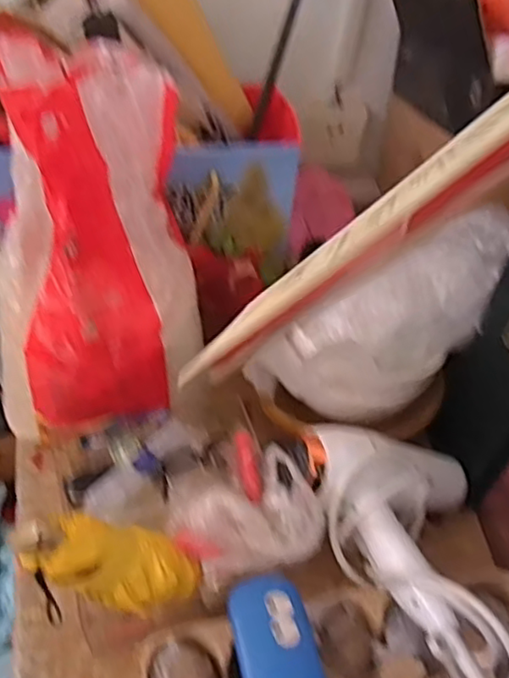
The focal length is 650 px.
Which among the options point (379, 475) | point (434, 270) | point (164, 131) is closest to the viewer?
point (164, 131)

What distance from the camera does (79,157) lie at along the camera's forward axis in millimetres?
517

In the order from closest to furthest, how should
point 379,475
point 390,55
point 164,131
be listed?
point 164,131 → point 379,475 → point 390,55

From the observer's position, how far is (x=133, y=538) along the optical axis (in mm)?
552

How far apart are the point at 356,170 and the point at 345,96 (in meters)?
0.112

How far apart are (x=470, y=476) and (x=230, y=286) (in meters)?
0.349

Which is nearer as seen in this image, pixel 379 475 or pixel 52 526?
pixel 52 526

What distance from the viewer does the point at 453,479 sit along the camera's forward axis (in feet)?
2.260

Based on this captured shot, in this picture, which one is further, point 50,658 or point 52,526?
point 50,658

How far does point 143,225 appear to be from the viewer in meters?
0.578

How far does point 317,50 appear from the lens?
87.3cm

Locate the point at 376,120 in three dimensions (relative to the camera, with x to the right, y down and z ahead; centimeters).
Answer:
(16.7, -29.9, 93.9)

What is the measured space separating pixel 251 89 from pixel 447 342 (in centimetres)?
37.8

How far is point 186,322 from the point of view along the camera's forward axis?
2.186ft

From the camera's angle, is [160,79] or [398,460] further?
[398,460]

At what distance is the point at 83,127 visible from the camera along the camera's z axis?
0.505 m

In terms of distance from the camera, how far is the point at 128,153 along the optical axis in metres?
0.549

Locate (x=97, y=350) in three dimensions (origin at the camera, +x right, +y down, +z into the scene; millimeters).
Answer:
(-142, 10, 587)

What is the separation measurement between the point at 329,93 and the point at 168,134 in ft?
1.387

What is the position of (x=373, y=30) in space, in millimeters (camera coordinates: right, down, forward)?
(150, -388, 870)

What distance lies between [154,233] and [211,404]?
260 mm

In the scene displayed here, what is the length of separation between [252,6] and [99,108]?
1.161 feet

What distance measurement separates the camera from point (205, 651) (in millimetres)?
535
